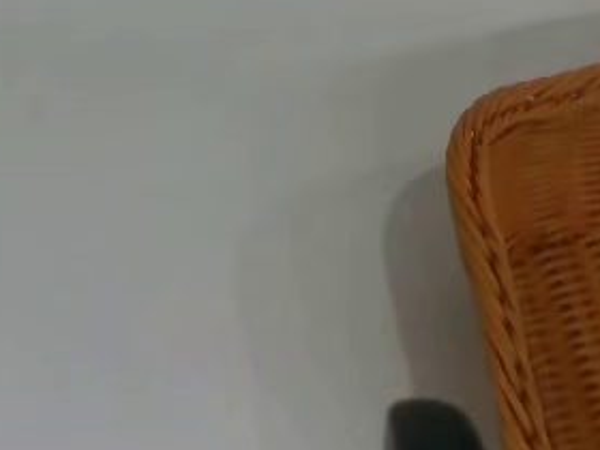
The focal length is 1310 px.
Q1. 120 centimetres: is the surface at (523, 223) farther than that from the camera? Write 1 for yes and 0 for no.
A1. 0

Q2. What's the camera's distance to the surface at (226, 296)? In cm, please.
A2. 53.6 centimetres

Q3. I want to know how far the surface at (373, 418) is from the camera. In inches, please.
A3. 20.6 inches

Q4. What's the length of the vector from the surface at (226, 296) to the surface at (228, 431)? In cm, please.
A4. 5.6 centimetres

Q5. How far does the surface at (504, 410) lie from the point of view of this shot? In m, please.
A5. 0.439 metres

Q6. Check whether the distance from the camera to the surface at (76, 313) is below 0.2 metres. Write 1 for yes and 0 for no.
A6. 0

